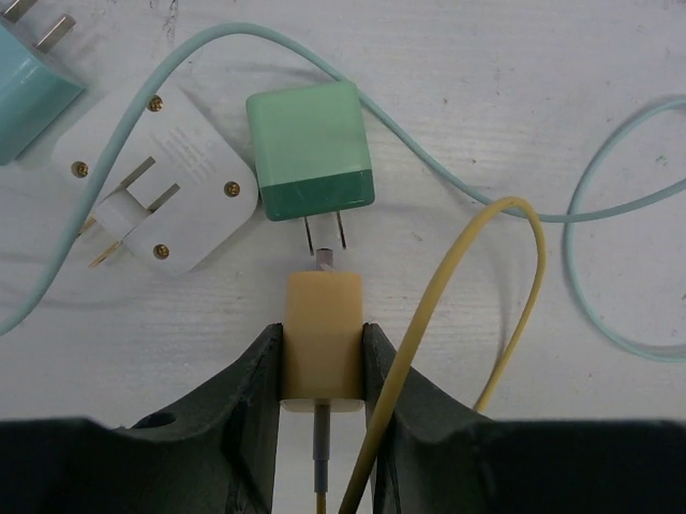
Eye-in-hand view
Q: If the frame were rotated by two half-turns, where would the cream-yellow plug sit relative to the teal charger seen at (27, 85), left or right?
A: right
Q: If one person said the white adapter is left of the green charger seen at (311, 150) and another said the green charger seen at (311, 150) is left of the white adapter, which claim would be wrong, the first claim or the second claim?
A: the second claim
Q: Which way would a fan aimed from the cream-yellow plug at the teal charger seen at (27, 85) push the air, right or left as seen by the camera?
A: left
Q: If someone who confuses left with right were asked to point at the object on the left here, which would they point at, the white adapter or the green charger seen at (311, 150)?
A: the green charger
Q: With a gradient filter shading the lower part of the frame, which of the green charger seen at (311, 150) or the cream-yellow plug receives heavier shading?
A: the cream-yellow plug
